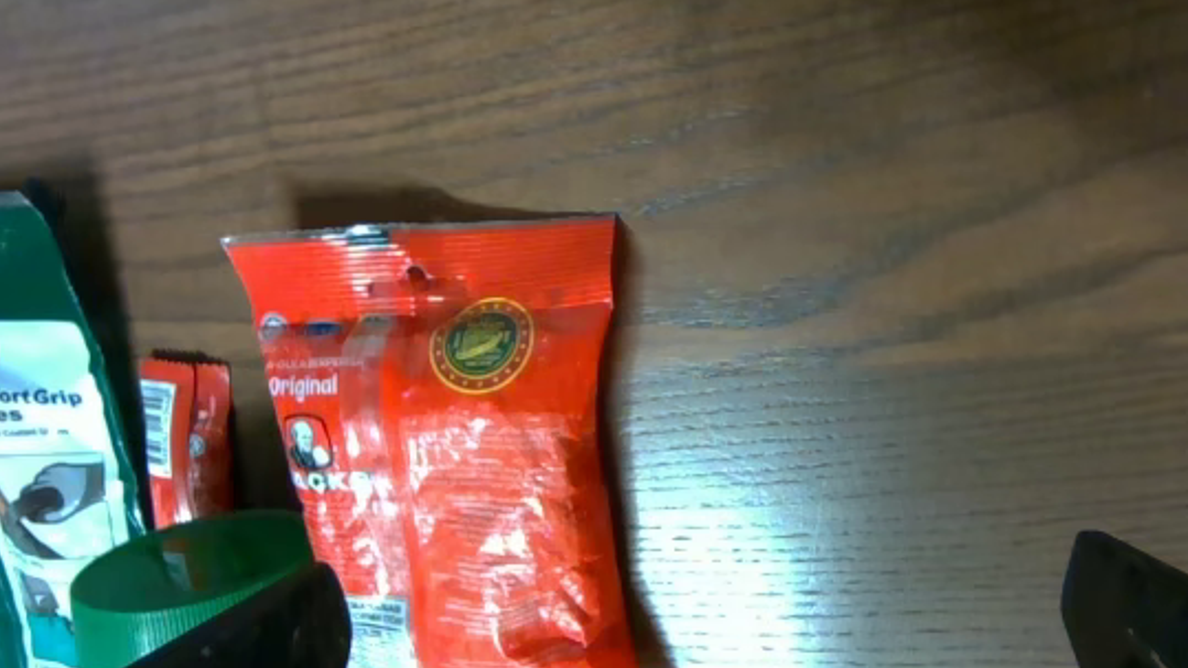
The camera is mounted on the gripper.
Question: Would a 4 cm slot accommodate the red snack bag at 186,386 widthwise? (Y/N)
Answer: Y.

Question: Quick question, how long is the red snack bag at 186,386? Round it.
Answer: 5 cm.

